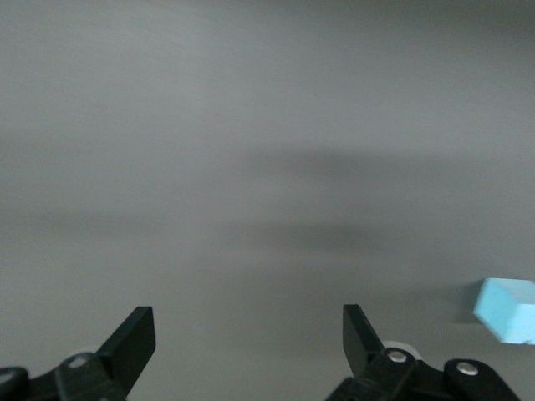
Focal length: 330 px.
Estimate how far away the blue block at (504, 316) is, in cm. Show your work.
Real span ≈ 7.9 cm
Opposite edges: (504, 279), (504, 342)
Apparent span = 342 − 279 = 63 px
Depth = focal length × real span / apparent span = 330 × 7.9 / 63 = 41.4 cm
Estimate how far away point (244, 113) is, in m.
0.36
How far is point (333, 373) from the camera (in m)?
0.48
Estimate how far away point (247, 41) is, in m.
0.34
